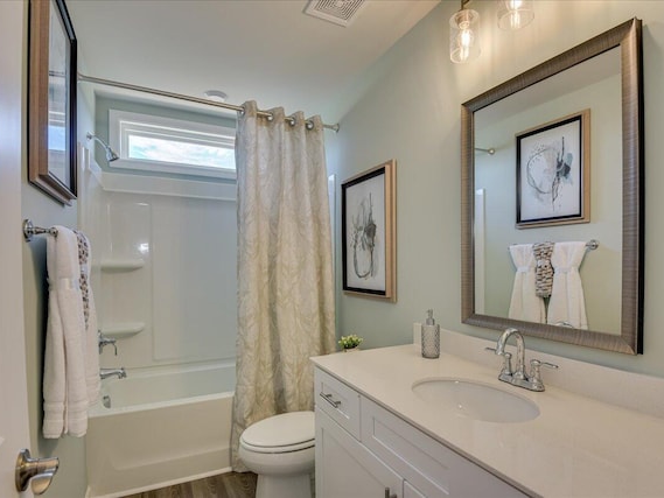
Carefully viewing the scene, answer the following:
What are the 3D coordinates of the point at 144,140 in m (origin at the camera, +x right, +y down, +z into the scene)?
(-1.50, -0.87, 2.94)

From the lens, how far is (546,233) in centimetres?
122

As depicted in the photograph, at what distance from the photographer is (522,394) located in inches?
43.6

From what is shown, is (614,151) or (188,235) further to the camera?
(188,235)

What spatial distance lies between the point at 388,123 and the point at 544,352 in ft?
4.71

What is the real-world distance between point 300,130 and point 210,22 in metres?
0.79

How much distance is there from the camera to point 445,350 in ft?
5.25

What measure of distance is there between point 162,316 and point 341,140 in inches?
76.6

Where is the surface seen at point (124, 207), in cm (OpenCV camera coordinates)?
(-158, -32, 280)

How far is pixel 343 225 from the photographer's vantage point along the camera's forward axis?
252 cm

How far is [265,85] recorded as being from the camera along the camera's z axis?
7.94 feet

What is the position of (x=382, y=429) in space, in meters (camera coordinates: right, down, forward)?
(0.15, 0.55, 1.10)

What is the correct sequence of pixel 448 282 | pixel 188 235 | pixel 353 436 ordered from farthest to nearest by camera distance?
pixel 188 235, pixel 448 282, pixel 353 436

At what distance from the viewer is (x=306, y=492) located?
5.74 ft

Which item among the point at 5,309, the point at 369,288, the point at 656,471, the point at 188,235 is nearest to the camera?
the point at 5,309

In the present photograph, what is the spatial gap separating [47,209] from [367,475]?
1.39 m

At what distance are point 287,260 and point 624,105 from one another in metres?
1.74

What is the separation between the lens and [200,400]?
2148mm

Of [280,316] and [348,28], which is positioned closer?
[348,28]

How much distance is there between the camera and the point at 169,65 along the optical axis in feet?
7.17

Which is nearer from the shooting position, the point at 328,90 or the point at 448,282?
the point at 448,282

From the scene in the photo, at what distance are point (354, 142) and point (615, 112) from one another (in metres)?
1.60

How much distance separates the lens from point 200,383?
2968 mm
